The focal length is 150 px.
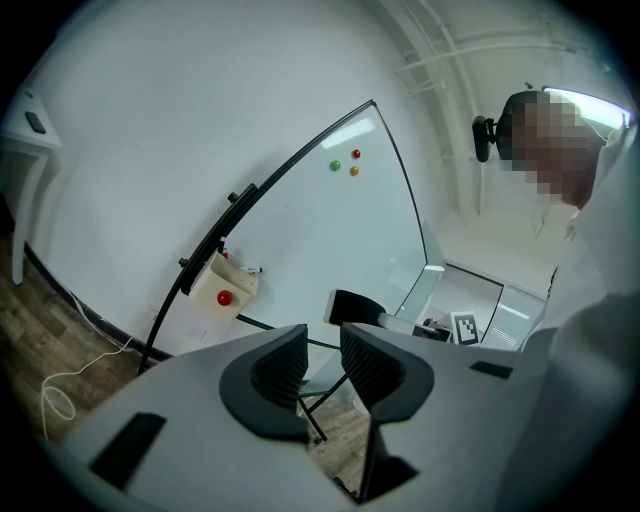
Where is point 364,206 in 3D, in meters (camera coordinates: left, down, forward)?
(-0.159, -0.174, 0.535)

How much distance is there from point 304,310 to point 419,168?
174.3 cm

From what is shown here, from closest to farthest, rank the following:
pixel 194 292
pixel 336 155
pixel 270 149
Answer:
pixel 194 292 → pixel 336 155 → pixel 270 149

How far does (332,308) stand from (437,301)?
293.7 centimetres

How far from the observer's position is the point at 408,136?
110.9 centimetres

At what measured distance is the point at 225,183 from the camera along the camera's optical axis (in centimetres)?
52.1

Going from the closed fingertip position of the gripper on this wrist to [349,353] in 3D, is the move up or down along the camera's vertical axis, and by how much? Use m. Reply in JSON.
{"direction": "down", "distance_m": 0.021}

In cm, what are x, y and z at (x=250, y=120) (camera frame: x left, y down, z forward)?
(30.9, -57.8, 49.2)

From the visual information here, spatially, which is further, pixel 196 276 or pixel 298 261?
pixel 298 261

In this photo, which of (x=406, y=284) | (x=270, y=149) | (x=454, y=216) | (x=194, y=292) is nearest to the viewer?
(x=194, y=292)

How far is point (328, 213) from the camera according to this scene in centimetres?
46.3

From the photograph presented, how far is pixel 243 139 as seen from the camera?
0.51 metres

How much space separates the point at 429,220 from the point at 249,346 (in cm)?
220.7

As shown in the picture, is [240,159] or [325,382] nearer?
[240,159]

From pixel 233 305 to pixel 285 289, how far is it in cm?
19.1

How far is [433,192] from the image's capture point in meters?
1.59

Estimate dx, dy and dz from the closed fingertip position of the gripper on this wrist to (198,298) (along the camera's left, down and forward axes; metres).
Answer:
(0.251, 0.036, 0.132)

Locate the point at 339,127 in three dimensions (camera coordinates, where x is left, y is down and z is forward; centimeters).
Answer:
(-5.6, -39.3, 38.9)

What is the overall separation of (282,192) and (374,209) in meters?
0.37

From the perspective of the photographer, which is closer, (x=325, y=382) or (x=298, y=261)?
(x=298, y=261)

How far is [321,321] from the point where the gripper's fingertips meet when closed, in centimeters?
54.2

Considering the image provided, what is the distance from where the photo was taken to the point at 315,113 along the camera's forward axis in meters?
0.61

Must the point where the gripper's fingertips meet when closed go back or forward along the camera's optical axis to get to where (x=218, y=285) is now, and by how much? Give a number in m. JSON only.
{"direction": "forward", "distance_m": 0.147}

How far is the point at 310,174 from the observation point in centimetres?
39.4

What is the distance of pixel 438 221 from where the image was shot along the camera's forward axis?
1.87 meters

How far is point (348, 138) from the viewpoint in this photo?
41.7 cm

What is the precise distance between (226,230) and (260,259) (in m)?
0.12
